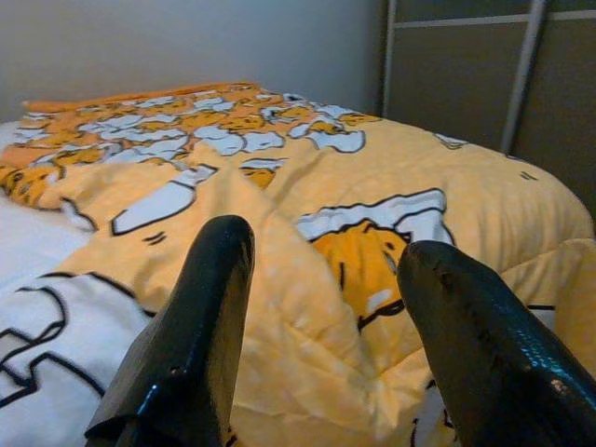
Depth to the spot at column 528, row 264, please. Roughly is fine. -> 49 cm
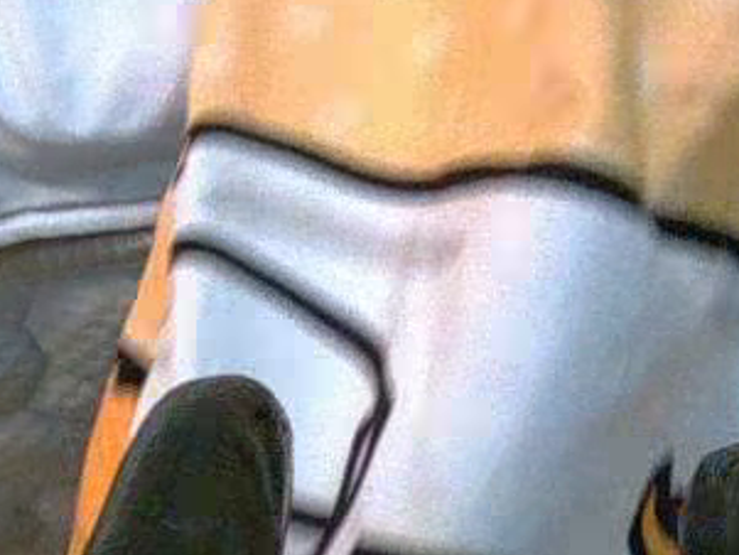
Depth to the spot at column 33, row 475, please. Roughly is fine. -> 42 cm
